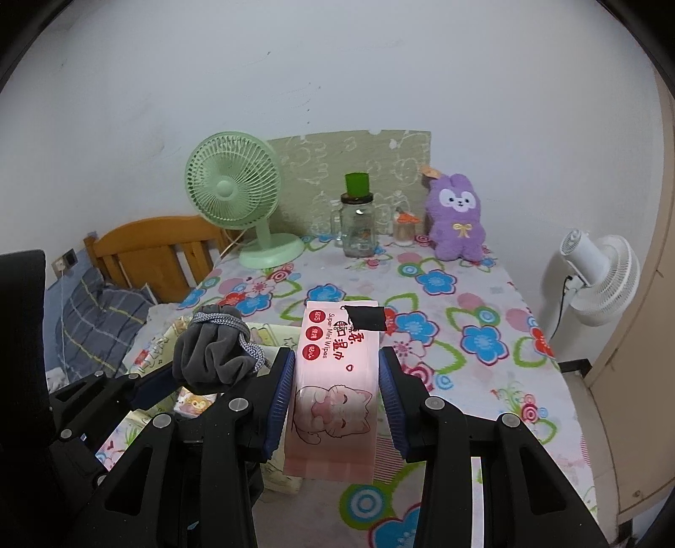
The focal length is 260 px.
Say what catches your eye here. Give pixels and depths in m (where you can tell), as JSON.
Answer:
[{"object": "white floor fan", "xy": [599, 274]}, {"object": "purple plush bunny", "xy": [456, 219], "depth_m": 0.523}, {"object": "flowered tablecloth", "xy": [485, 337], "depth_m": 0.351}]

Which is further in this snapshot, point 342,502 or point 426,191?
point 426,191

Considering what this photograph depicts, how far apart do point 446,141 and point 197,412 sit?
727 mm

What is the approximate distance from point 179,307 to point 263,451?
541mm

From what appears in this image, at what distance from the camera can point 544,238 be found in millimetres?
606

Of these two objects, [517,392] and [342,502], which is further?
[517,392]

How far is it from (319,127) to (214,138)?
0.917 feet

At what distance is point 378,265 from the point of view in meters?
0.562

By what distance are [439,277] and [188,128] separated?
80.3cm

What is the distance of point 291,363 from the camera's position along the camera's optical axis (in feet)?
0.367

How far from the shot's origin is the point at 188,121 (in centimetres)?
56.7

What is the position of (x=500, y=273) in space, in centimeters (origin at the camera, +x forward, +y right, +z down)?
(49.0, 36.5, -3.3)

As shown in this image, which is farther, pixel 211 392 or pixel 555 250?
pixel 555 250

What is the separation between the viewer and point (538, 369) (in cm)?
28.1

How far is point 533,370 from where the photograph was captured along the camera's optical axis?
11.10 inches

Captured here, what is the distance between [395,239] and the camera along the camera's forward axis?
64.0 cm

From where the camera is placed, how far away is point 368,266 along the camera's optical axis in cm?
56.3

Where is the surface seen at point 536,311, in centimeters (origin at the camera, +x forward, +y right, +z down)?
(75.3, 75.1, 8.5)
